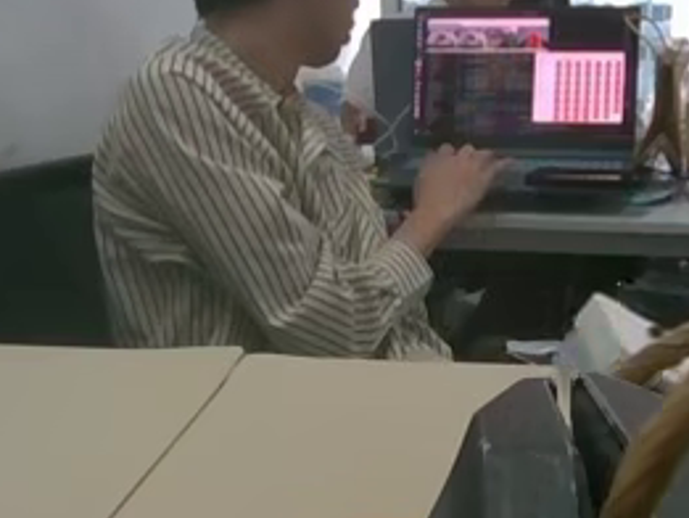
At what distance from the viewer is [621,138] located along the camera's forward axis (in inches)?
52.34

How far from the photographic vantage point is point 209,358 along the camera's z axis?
2.686 ft

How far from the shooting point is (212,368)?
2.602 ft

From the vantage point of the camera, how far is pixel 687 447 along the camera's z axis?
6.9cm

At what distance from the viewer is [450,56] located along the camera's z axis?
1405 millimetres

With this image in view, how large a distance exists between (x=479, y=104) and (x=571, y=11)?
170 mm

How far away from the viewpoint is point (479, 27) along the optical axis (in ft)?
4.528

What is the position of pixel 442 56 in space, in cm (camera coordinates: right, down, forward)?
(13.3, -26.8, 140.8)

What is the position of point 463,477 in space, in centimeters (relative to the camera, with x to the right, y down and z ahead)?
(0.9, 1.6, 7.4)

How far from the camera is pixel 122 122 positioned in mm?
1031

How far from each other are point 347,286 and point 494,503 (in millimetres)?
976

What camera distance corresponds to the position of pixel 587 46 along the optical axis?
132.7 cm

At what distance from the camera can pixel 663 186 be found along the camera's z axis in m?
1.296

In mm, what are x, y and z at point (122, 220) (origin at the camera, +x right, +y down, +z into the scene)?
(-215, -36, 1059)
